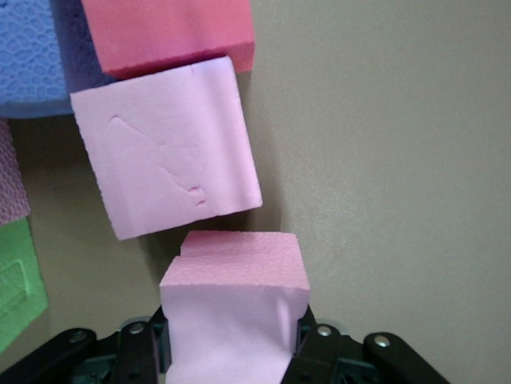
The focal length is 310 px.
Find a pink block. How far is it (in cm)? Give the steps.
Location: (235, 312)
Edges: (162, 307), (306, 307)
Size in pixels = 306 - 162 = 144 px
Real size ~ 5.7 cm
Depth = focal length * real size / size in pixels = 310 * 5.7 / 144 = 12.3 cm
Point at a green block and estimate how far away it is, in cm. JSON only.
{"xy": [16, 288], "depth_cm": 16.9}
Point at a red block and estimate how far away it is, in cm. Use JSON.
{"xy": [168, 32], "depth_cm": 11.2}
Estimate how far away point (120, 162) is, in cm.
12.0
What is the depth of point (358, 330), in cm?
20.8
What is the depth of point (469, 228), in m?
0.20
